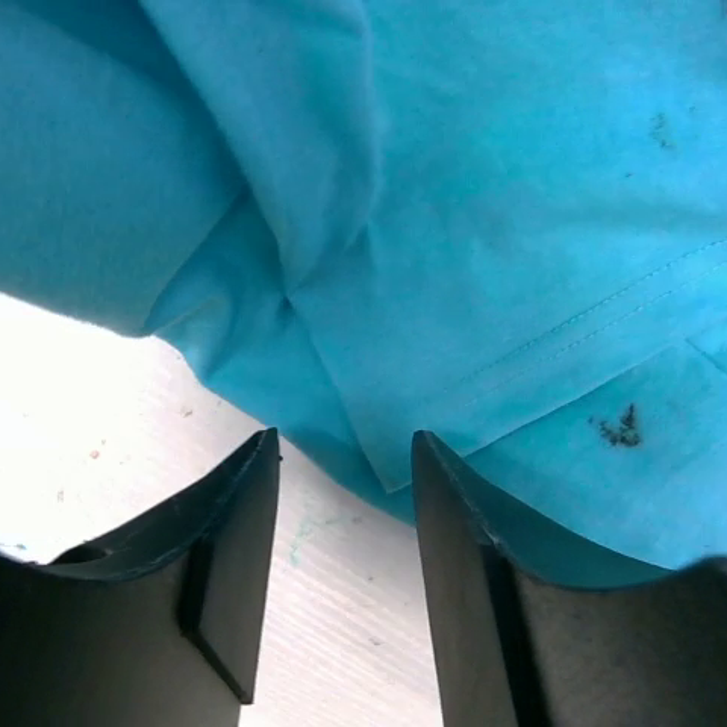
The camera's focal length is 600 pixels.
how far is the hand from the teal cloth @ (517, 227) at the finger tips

6.8 centimeters

